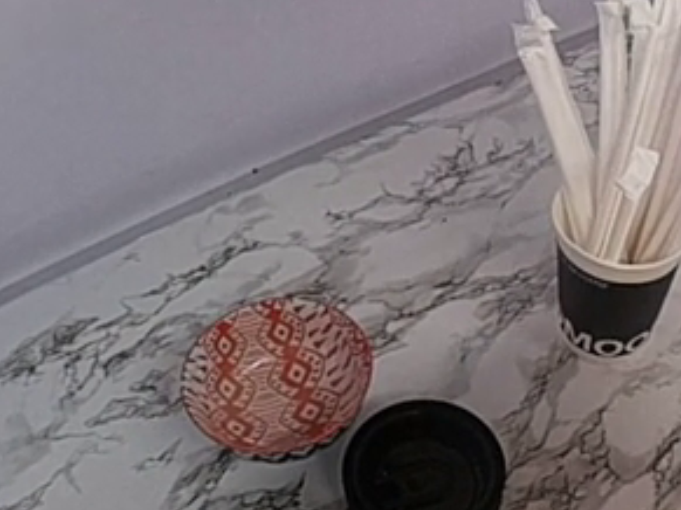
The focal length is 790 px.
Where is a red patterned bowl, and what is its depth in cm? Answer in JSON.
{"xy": [279, 368], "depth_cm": 52.7}
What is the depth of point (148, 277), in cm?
63.2
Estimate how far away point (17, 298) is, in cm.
64.5
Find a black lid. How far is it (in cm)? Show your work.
Location: (424, 466)
Edges: (345, 481), (501, 481)
Size in the image = 501 − 345 = 156 px
Real size ≈ 8.6 cm
Depth = focal length × real size / size in the image = 790 × 8.6 / 156 = 43.6 cm
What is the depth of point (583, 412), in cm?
47.8
